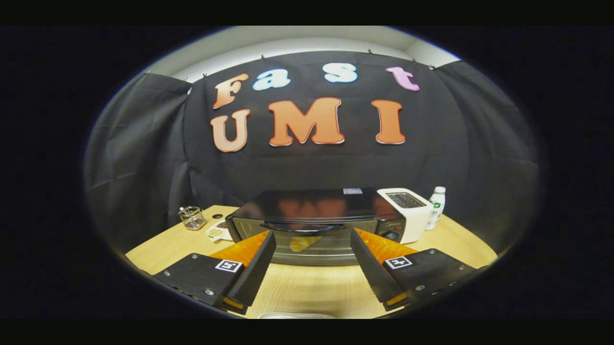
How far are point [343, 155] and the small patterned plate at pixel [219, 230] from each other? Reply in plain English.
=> It's about 83.4 centimeters.
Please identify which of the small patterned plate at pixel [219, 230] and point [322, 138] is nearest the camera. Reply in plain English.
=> Looks like the small patterned plate at pixel [219, 230].
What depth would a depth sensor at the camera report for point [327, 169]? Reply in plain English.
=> Maybe 74.4 centimeters.
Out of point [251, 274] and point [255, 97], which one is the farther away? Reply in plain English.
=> point [255, 97]
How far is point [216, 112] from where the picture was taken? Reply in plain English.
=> Around 78.5 centimeters.
